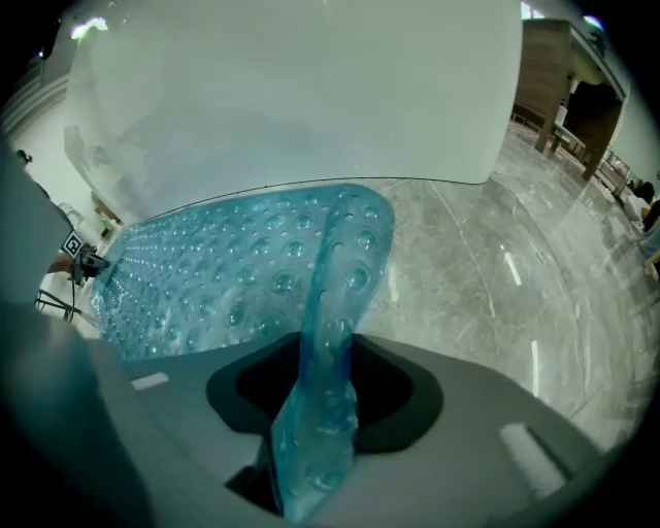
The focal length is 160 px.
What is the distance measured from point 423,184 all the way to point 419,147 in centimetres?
5.6

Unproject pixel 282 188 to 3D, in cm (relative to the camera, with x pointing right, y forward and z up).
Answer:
(-8.6, 27.7, 13.5)

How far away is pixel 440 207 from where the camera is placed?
0.598 feet

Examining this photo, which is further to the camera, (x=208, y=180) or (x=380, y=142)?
(x=208, y=180)

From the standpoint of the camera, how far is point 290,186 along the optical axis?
0.896 feet

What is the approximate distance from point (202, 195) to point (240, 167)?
0.161 metres

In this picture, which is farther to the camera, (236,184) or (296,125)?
(236,184)

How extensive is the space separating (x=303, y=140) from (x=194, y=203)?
0.355 meters

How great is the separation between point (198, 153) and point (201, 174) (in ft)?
0.177

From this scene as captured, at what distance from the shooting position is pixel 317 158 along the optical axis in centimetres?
22.8

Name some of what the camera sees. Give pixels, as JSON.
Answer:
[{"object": "mat", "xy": [227, 278]}]

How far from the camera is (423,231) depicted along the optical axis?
16.9cm

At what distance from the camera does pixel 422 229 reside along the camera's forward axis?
171 millimetres

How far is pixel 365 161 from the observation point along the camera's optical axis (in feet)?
0.720

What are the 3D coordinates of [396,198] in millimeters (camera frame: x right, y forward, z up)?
(99, 203, 86)

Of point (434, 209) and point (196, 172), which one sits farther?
point (196, 172)

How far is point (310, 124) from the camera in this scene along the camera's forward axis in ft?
0.610

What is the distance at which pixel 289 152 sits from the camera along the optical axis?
22.5cm
